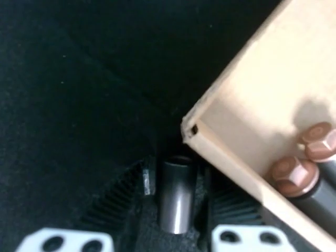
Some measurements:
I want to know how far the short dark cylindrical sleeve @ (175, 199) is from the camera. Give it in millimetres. 108 mm
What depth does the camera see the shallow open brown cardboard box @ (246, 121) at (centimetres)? 12.2 cm
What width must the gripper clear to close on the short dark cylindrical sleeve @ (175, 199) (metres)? 0.016 m
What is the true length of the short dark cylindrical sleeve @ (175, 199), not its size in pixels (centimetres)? 3.7 cm
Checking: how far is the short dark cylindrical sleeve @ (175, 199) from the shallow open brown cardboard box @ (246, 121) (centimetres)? 5.3 cm
